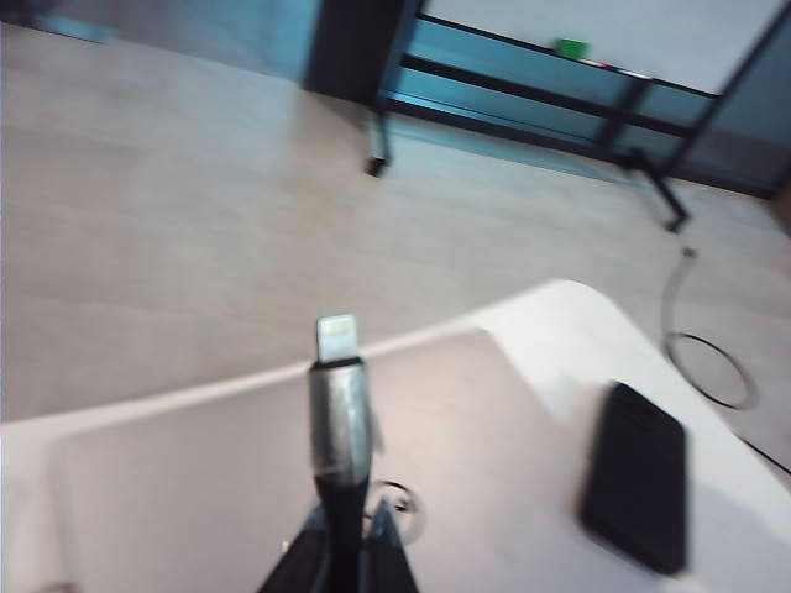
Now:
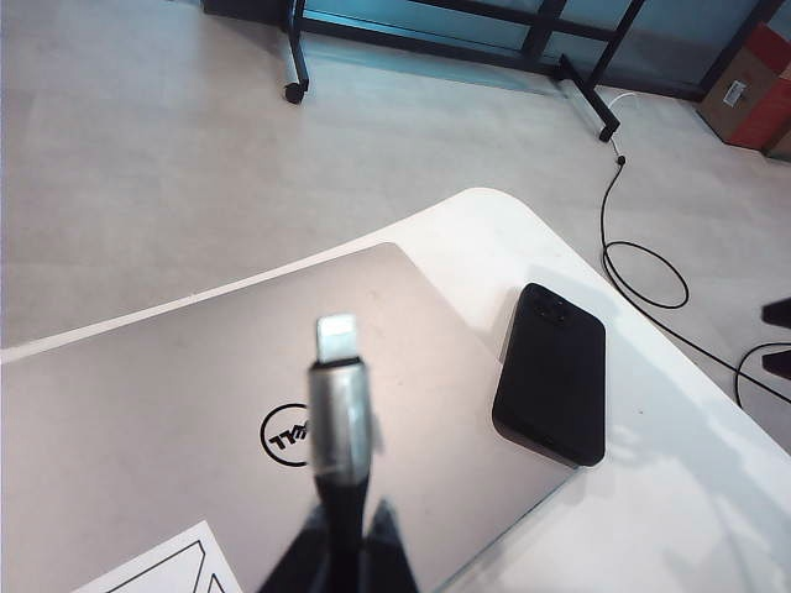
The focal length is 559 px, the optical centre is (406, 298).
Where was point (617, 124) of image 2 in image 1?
[689, 217]
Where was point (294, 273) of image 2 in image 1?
[392, 351]
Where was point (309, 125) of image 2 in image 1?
[388, 197]
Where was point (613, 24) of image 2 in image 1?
[687, 120]
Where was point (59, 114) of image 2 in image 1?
[164, 170]
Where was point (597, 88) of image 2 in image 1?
[669, 180]
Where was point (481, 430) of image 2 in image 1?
[560, 526]
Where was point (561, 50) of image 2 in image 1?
[635, 142]
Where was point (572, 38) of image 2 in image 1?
[646, 132]
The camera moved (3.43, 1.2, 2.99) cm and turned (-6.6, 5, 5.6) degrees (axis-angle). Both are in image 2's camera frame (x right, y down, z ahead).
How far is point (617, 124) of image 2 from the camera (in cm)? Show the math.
In image 1: (689, 217)
Lens distortion: small
Corrected for the turn = (689, 217) rotated by (6.6, -5, -5.6) degrees = (624, 130)
Shift in x = 624 - 617 = 7 px, too small to triangulate
Depth by eye ~ 224.1 cm
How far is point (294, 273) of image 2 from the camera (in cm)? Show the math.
In image 1: (392, 351)
Lens distortion: small
Corrected for the turn = (392, 351) rotated by (6.6, -5, -5.6) degrees = (345, 290)
Shift in x = 345 - 294 = 51 px
Pixels from centre = 345 - 406 = -61 px
Depth = (focal length * move right - pixels from centre * move ahead) / shift = (559 * 3.43 - (-61) * 2.99) / 51 = (1917.37 - (-182.39)) / 51 = 2099.76 / 51 = 41.2 cm
